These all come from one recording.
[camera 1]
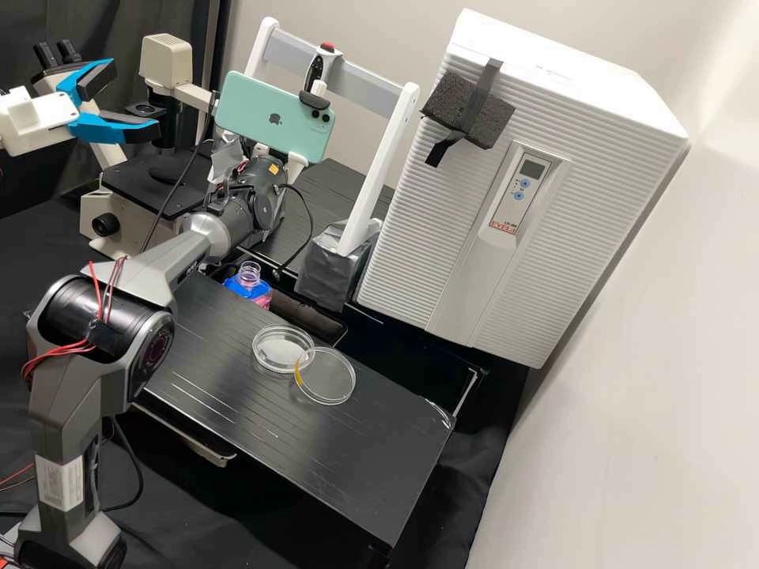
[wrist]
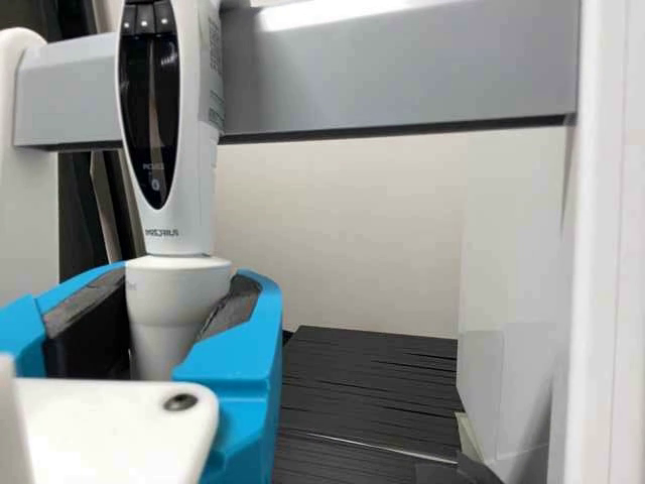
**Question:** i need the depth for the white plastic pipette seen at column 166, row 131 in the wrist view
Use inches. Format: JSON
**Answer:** {"value_in": 4.1}

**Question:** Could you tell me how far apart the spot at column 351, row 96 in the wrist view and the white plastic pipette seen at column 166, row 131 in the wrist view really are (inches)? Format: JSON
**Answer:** {"value_in": 2.5}

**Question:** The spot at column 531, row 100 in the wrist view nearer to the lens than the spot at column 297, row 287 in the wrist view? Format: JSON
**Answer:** {"value": true}

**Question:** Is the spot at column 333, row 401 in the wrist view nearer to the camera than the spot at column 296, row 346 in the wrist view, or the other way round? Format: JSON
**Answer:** {"value": "spot at column 333, row 401 in the wrist view"}

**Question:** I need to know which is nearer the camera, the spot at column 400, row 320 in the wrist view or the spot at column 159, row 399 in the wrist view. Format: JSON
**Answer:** {"value": "spot at column 159, row 399 in the wrist view"}

